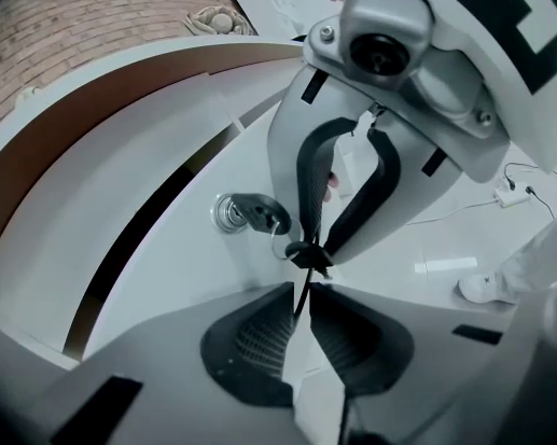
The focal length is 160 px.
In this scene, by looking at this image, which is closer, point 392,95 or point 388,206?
point 392,95

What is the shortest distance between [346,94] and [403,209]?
8.5cm

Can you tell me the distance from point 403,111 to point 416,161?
0.032 m

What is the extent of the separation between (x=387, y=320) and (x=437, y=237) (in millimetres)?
764

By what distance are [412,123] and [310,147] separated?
0.065 meters

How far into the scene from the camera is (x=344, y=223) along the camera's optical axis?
0.114m

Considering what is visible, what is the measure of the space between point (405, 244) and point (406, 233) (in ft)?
0.159

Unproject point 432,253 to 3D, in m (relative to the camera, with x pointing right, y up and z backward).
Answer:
(0.609, -0.142, -0.488)

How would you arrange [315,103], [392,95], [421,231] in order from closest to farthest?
1. [392,95]
2. [315,103]
3. [421,231]

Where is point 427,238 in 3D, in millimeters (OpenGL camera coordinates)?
(613, -83, -521)

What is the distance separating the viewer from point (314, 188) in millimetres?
116

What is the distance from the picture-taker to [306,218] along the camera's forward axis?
120 millimetres

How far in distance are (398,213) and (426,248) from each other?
0.672m

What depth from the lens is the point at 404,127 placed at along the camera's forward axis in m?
0.069

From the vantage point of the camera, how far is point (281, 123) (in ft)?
0.322

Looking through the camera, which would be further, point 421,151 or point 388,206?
point 388,206

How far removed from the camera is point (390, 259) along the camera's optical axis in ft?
1.888

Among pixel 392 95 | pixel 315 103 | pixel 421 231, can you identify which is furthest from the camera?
pixel 421 231

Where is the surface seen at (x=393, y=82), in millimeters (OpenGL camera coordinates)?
(60, 74, -55)

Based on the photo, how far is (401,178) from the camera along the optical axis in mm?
85

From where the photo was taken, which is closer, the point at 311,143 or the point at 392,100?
the point at 392,100

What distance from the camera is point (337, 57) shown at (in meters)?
0.063

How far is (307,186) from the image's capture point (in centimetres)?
11.1
